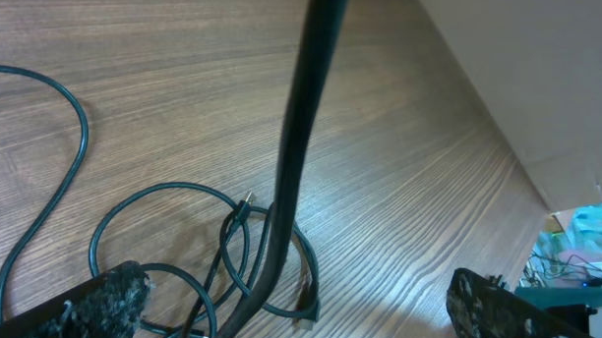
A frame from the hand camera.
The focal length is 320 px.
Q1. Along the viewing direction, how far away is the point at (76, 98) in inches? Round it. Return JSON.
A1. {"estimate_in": 12}

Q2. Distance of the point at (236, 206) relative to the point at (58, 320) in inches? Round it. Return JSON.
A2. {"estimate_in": 11}

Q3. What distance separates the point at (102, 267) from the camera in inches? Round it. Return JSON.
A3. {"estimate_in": 10}

